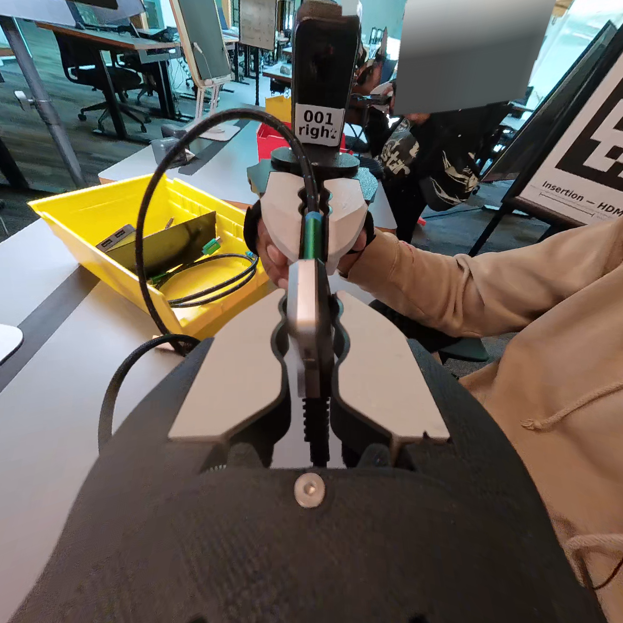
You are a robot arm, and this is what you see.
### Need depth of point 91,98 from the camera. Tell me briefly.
3.36 metres from the camera.

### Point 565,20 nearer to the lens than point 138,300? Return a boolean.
False

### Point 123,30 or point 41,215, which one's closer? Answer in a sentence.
Point 41,215 is in front.

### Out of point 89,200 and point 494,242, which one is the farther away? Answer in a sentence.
Point 494,242 lies farther out.

